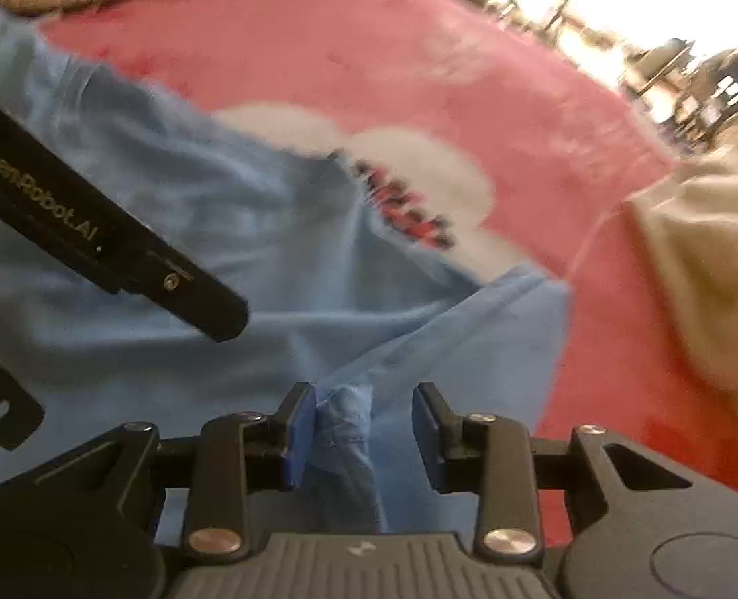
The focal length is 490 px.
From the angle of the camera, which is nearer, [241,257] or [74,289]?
[74,289]

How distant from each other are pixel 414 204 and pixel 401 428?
167 mm

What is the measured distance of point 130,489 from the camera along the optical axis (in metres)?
0.068

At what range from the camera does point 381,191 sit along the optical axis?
0.303 metres

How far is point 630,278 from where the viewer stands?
0.315 metres

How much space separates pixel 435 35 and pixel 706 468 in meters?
0.473

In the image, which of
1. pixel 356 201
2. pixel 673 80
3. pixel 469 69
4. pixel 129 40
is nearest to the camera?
pixel 356 201

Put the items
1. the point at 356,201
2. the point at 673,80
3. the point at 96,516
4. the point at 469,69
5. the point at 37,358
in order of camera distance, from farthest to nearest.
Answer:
the point at 673,80
the point at 469,69
the point at 356,201
the point at 37,358
the point at 96,516

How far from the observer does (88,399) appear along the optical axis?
6.75 inches

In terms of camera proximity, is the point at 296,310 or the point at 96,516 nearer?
the point at 96,516

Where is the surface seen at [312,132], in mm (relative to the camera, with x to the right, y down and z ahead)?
(-38, -114, 326)

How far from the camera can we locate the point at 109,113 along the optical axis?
0.900ft

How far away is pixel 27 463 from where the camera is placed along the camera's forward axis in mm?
150

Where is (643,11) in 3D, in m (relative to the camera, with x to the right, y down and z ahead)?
(1.302, -1.343, 1.811)

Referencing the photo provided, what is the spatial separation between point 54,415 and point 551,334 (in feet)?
0.744

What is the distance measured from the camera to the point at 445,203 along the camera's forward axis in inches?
12.19

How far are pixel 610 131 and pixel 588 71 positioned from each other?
0.480 ft

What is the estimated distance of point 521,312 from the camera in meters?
0.234

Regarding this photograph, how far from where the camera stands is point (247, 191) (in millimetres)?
265

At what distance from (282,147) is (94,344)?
181 mm

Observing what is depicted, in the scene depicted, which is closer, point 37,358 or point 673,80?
point 37,358

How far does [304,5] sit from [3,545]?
54.9 cm

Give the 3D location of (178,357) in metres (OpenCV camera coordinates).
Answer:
(-0.076, 0.024, 0.188)
